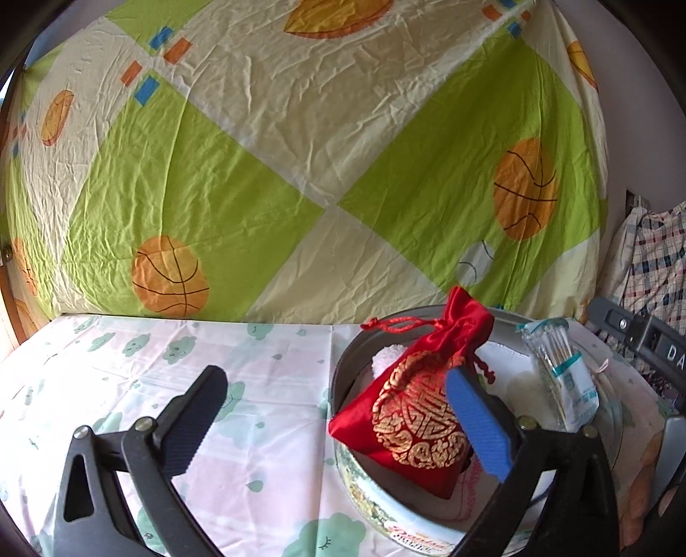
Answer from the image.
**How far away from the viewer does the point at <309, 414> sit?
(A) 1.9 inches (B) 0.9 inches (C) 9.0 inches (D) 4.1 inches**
C

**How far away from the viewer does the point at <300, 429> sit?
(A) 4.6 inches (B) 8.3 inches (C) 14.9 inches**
B

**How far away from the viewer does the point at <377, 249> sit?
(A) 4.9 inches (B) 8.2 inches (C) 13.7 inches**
C

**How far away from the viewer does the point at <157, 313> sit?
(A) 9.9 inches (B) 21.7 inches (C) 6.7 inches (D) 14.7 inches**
D

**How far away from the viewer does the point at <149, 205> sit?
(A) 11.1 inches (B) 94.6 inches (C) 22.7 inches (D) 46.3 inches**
A

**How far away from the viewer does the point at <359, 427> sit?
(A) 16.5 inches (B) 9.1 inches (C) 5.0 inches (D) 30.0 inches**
C

